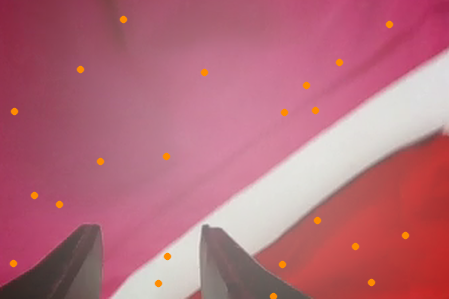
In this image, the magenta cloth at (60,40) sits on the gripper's left.
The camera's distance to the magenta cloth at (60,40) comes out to 126 millimeters.
